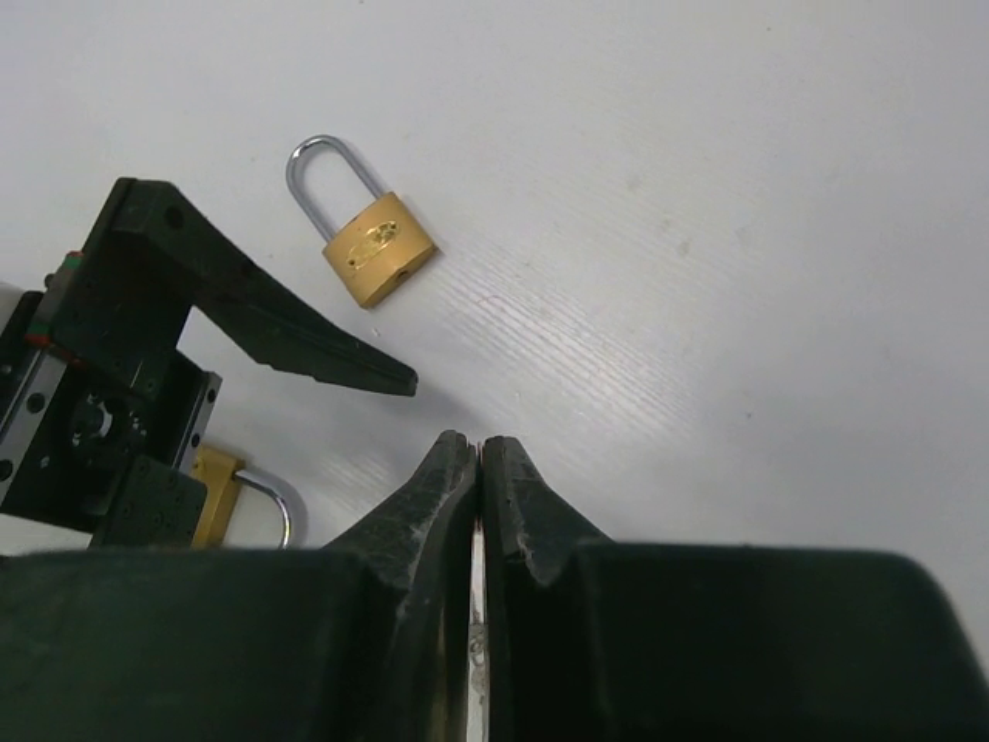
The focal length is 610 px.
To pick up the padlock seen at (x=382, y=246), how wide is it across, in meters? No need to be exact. 0.05 m.
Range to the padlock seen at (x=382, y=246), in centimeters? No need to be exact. 35 cm.
